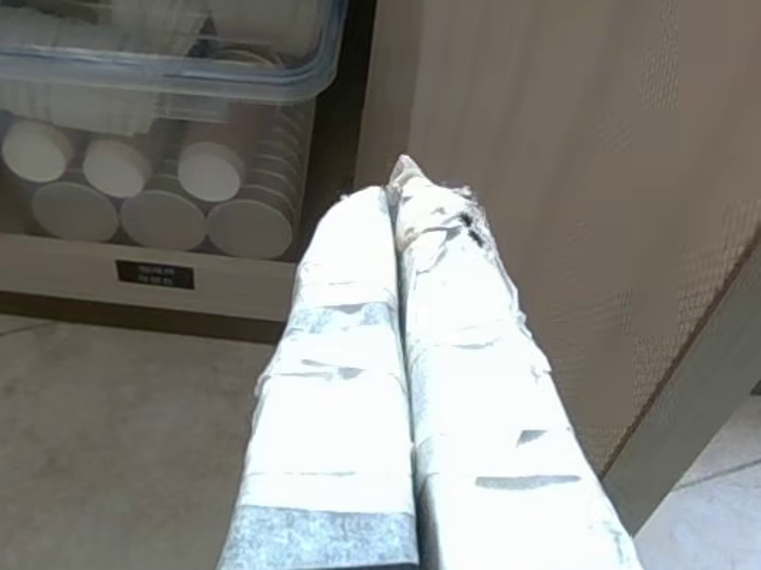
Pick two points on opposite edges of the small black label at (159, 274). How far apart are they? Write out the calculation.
Real span: about 6.8 cm
Endpoints: (118, 270), (194, 278)
Apparent span = sqrt((194 - 118)^2 + (278 - 270)^2) = 76 px
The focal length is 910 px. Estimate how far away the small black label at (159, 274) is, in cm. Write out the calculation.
Depth = focal length * real span / apparent span = 910 * 6.8 / 76 = 81.4 cm
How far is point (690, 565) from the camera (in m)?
0.763
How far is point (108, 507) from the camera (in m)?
0.764
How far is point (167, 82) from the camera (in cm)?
66.0
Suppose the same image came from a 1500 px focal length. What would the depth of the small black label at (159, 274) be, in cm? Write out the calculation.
Depth = focal length * real span / apparent span = 1500 * 6.8 / 76 = 134.2 cm
